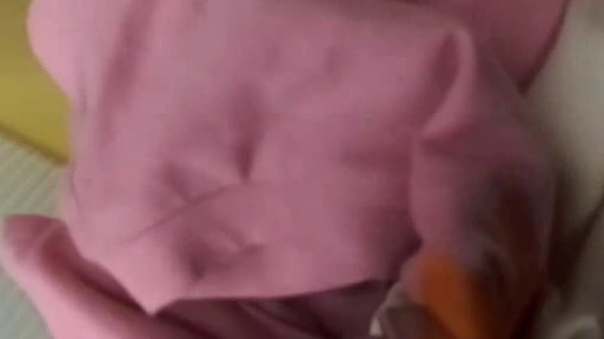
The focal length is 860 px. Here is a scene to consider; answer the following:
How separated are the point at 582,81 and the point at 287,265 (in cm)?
5.6

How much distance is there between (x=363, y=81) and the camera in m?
0.135

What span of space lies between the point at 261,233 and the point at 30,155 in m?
0.290

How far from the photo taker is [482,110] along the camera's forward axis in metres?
0.129

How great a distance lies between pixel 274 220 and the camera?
142 millimetres

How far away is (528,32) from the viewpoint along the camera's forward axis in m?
0.140

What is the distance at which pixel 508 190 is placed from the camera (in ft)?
0.426

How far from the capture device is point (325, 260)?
0.139 m

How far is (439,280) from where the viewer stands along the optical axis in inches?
4.93

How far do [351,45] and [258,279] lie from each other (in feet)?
0.135

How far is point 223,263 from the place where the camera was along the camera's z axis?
14.5 centimetres

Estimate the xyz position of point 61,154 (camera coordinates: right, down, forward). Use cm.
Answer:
(-11.2, -0.7, 40.8)

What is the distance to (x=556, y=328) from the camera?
0.132 meters

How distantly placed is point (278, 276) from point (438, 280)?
1.15 inches

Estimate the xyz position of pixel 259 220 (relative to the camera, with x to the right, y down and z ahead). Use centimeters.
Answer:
(-0.7, 0.9, 14.3)

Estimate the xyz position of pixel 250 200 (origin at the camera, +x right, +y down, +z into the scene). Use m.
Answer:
(-0.009, 0.005, 0.144)

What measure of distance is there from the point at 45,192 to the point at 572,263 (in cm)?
30.3
